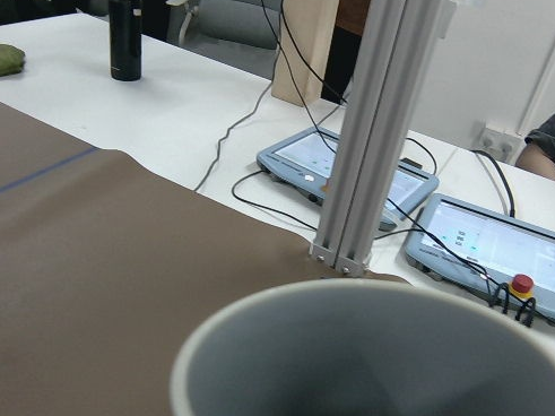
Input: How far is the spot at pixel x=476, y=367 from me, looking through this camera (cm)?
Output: 12.7
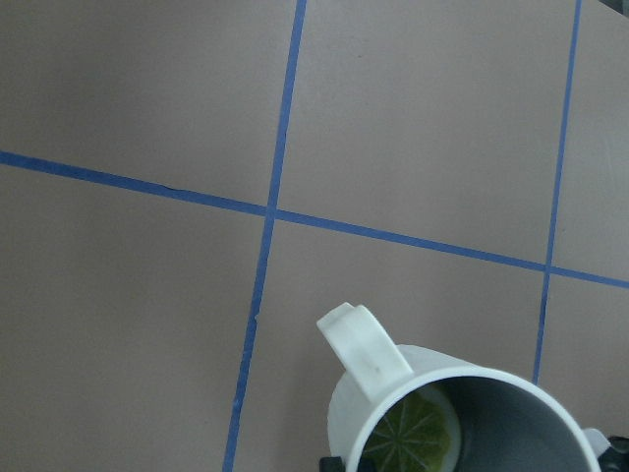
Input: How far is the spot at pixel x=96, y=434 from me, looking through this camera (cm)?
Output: 38.4
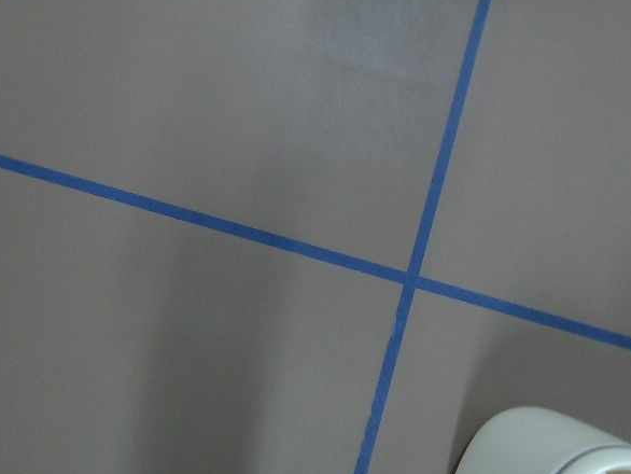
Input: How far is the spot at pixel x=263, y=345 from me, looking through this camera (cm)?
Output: 39.4
